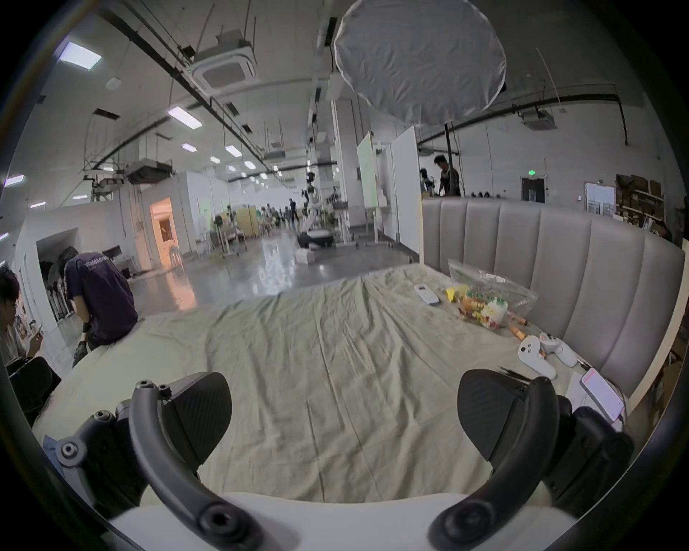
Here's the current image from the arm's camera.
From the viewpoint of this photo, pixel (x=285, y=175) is 21 ft away.
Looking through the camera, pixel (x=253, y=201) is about 21 ft away.
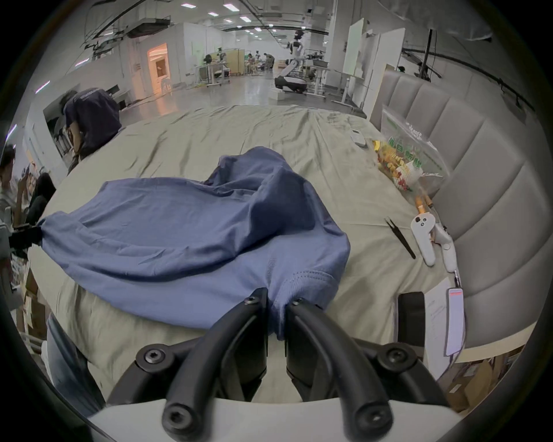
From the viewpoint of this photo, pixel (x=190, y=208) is 1 ft away.
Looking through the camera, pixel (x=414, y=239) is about 1 ft away.
